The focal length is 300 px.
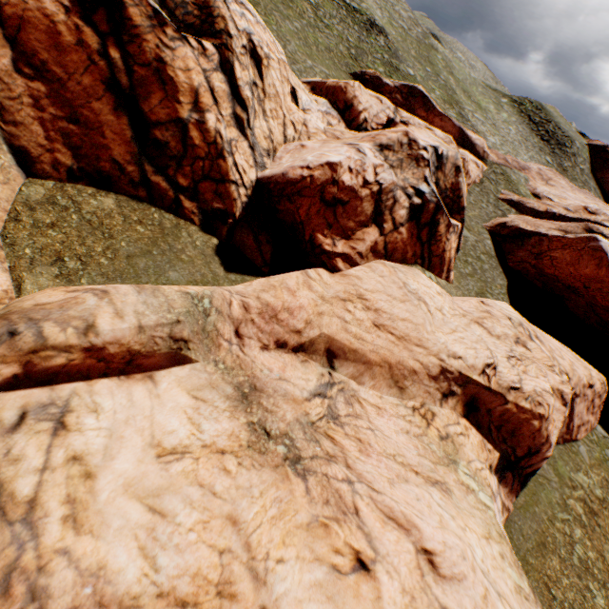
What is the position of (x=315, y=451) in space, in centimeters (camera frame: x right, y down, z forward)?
(33, 440, 911)

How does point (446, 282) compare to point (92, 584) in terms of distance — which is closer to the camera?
point (92, 584)

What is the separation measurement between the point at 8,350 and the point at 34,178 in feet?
28.5

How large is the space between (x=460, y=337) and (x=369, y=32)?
44.1 metres

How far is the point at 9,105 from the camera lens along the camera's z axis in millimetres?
11688

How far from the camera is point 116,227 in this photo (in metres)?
12.7

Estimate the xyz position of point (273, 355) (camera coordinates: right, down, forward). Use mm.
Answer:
(-1250, 2057, 12305)

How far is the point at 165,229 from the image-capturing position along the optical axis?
13695 mm

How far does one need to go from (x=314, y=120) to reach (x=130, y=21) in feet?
38.6

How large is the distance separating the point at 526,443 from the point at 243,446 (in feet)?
41.6

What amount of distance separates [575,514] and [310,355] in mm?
16435

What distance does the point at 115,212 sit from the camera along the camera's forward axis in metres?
13.0

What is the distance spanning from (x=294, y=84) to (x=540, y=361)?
76.6 feet

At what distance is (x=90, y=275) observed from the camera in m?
11.4

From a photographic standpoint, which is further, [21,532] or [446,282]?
[446,282]

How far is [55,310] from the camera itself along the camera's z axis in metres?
8.61

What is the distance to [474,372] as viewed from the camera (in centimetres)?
1386

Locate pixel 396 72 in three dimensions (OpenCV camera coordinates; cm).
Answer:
(1150, -2901, 3812)

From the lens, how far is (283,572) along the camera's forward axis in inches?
255

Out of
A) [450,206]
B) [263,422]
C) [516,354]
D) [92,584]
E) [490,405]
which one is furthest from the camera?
[450,206]

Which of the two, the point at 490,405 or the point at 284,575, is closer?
the point at 284,575

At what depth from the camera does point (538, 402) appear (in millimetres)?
13555

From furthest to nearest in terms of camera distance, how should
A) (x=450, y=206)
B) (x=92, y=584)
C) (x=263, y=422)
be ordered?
(x=450, y=206), (x=263, y=422), (x=92, y=584)
